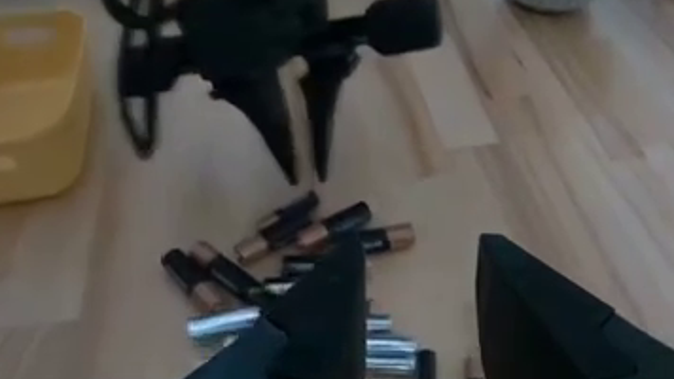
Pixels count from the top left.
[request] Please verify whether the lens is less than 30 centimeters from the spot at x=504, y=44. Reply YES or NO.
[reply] NO
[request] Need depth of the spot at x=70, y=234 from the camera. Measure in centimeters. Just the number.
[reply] 38.1
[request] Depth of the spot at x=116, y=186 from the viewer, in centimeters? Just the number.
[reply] 40.9
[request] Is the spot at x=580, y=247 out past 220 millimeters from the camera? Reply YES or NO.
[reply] YES
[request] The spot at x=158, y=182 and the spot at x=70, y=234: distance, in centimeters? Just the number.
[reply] 6.2
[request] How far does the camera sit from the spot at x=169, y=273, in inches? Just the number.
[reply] 13.9
